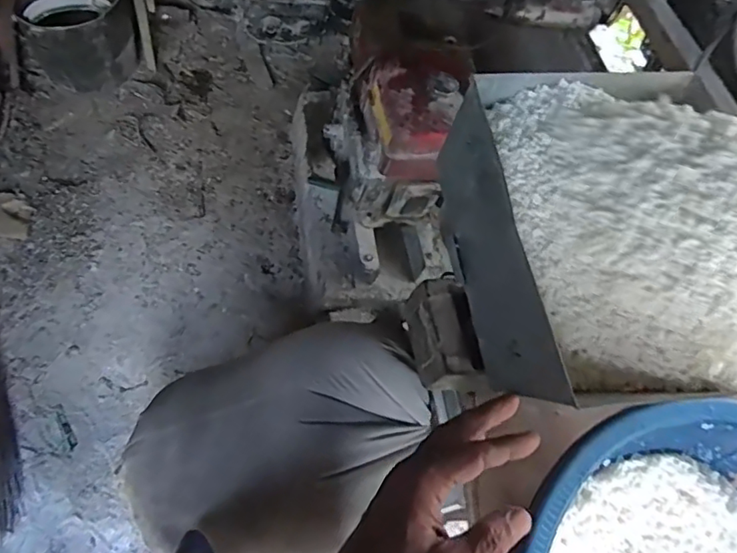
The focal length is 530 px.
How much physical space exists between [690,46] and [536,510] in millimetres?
1168

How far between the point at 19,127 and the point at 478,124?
1746mm

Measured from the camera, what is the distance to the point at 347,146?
1304mm

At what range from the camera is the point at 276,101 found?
191.7 cm

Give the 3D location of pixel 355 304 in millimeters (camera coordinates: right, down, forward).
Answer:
(-44, 69, 1443)

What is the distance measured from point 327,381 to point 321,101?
41.57 inches

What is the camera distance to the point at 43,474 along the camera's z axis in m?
1.262

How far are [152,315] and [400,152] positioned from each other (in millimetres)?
870

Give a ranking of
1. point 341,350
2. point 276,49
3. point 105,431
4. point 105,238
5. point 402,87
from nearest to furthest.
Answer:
point 341,350 < point 402,87 < point 105,431 < point 105,238 < point 276,49

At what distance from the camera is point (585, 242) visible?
1.339 ft

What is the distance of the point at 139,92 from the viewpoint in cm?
175.8

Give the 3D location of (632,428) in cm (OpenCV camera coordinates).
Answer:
(20.2, 11.5, 47.0)

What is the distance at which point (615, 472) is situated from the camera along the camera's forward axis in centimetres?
52.7

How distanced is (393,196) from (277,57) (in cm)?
103.0

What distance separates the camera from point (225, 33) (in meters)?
1.998

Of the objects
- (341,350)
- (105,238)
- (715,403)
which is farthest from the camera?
(105,238)

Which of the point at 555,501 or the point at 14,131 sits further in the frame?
the point at 14,131

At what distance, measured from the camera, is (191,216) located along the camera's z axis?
161.5 cm

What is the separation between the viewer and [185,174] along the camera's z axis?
65.79 inches

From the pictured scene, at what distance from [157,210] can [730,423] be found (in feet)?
4.894

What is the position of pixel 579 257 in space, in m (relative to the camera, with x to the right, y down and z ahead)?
(0.147, -0.017, 0.408)

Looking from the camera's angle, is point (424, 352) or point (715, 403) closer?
point (715, 403)

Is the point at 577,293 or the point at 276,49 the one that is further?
the point at 276,49
